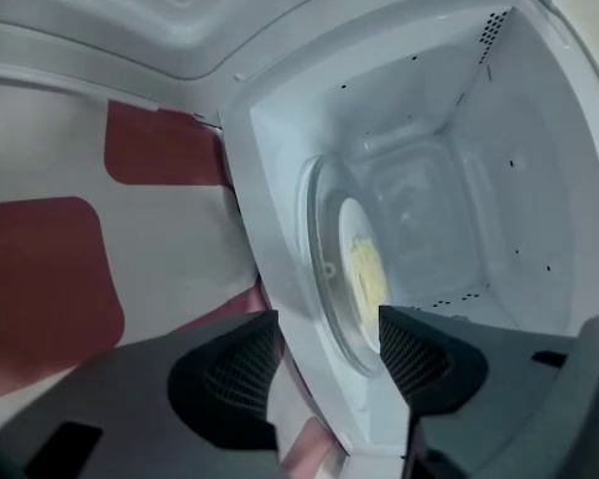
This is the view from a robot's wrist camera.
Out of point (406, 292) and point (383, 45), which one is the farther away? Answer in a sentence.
As for point (406, 292) and point (383, 45), the farther away is point (406, 292).
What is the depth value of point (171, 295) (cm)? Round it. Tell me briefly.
The camera is separated from point (171, 295) by 9 cm.
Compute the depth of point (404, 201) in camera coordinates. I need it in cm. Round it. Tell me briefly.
Along the camera's viewing axis, point (404, 201) is 29 cm out.
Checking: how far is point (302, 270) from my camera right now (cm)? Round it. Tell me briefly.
Point (302, 270) sits 11 cm from the camera.
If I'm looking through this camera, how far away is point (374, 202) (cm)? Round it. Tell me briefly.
The depth at point (374, 202) is 32 cm.
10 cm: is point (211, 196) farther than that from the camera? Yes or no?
yes
